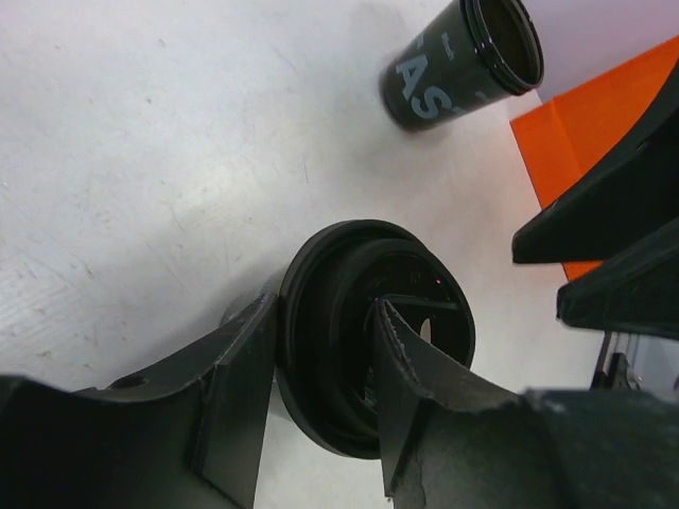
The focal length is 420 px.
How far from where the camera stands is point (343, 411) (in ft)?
0.423

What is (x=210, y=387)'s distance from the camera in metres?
0.076

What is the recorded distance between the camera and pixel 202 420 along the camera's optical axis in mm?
70

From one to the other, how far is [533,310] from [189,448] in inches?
16.36

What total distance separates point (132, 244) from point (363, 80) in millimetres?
217

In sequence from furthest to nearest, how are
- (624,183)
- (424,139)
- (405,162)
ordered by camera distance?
(424,139) → (405,162) → (624,183)

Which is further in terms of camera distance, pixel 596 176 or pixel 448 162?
pixel 448 162

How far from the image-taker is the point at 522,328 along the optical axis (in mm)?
397

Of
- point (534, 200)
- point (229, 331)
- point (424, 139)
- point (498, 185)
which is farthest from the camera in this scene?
point (534, 200)

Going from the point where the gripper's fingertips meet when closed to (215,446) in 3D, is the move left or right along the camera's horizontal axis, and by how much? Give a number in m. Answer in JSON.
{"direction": "left", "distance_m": 0.018}

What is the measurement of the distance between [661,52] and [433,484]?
48.3 centimetres

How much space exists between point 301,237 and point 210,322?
78 mm

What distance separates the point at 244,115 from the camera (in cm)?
24.8

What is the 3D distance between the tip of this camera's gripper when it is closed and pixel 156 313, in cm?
9.3

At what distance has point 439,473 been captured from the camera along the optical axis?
0.191ft

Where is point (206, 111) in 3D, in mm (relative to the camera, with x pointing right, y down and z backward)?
(-73, -83, -232)

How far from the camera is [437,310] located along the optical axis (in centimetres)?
16.9

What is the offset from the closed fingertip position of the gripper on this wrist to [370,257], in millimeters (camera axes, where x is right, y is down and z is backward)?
(17, -18, -1)

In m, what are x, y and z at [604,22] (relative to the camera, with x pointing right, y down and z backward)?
(0.347, -0.308, -0.537)

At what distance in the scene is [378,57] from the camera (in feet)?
1.114

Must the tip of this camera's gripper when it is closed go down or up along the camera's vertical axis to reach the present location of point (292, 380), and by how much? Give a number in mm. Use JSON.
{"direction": "down", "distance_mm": 20}

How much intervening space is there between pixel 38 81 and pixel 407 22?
308mm

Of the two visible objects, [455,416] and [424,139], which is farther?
[424,139]

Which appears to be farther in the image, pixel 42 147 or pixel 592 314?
pixel 42 147

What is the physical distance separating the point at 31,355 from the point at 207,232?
3.67 inches

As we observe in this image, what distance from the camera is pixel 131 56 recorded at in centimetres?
21.1

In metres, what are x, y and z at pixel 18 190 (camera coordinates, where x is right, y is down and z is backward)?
(-0.132, -0.029, -0.171)
